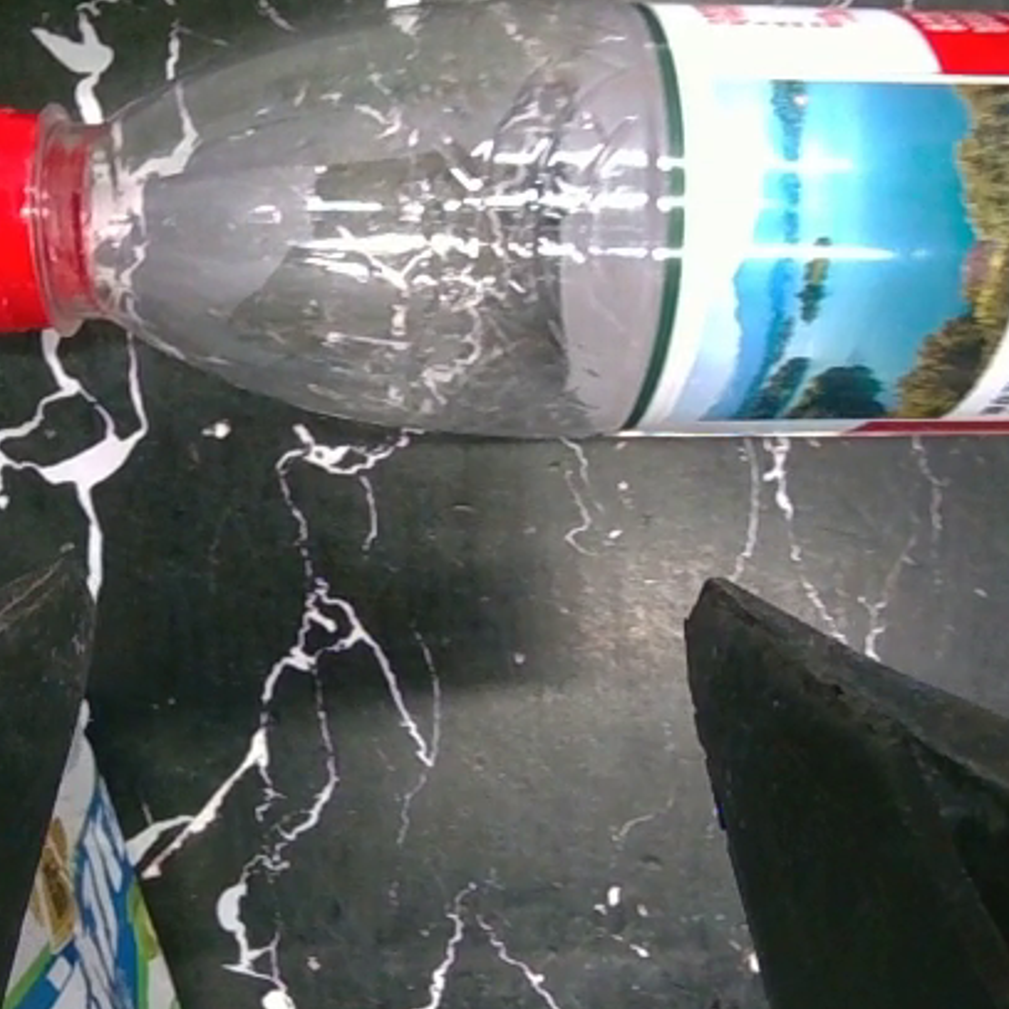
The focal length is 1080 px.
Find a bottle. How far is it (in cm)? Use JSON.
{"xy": [521, 214], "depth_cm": 13.5}
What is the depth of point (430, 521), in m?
0.199
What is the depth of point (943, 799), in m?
0.078
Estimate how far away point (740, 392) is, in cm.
14.6
